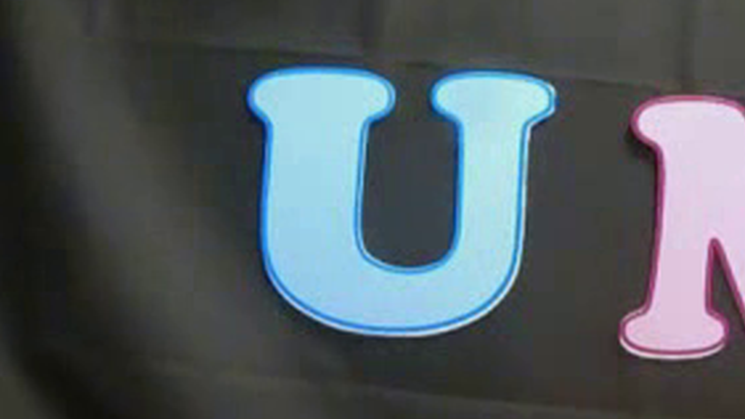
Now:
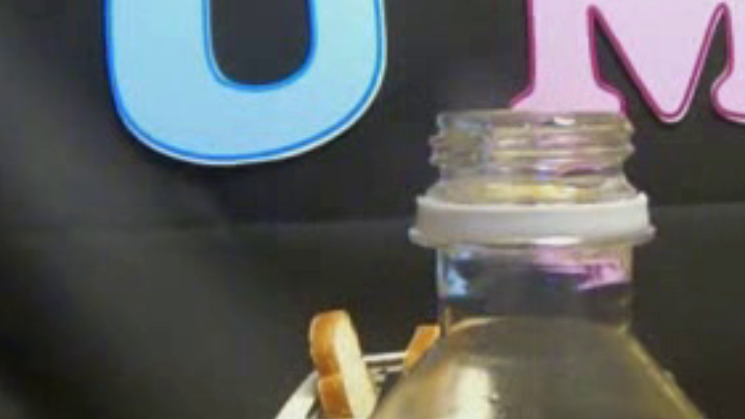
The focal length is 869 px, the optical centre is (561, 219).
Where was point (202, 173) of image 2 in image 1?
[337, 336]
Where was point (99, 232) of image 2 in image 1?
[230, 372]
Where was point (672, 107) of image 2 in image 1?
out of view
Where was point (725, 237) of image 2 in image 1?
out of view
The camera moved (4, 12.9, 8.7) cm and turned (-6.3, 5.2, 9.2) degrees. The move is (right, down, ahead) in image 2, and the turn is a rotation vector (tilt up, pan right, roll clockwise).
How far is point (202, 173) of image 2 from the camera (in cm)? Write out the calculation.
In image 1: (337, 336)
Lens distortion: too large to triangulate
Depth by eye ≈ 72.5 cm
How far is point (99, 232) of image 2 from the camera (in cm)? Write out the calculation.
In image 1: (230, 372)
Lens distortion: too large to triangulate
Depth by eye ≈ 70.3 cm
